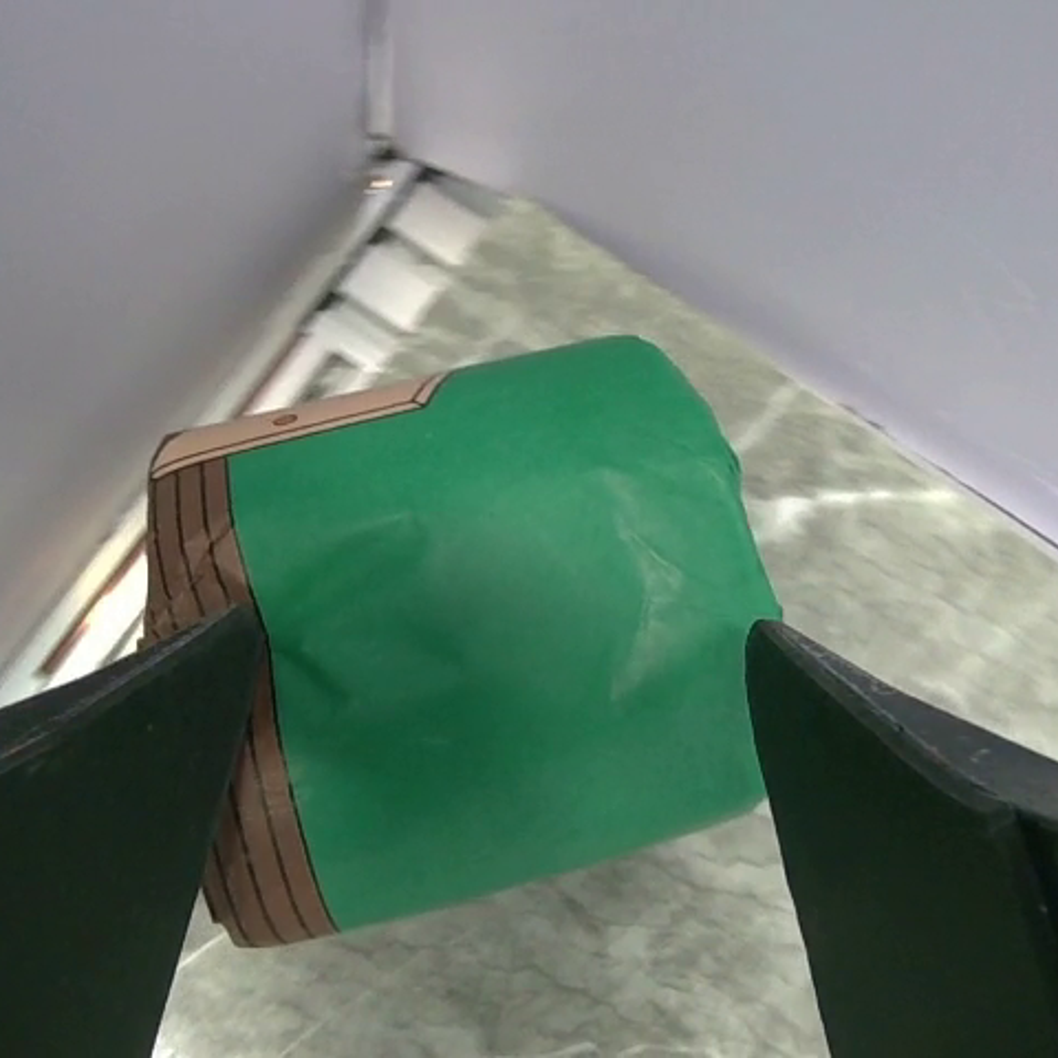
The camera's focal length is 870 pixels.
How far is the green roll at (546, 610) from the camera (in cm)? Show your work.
Actual span ≈ 8.6 cm
Opposite edges: (258, 683), (758, 558)
Apparent span = √((758 - 258)² + (683 - 558)²) = 515 px
Distance = focal length · actual span / apparent span = 870 · 8.6 / 515 = 14.5 cm
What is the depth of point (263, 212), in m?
0.243
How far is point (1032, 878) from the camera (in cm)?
6.5
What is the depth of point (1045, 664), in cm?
29.0
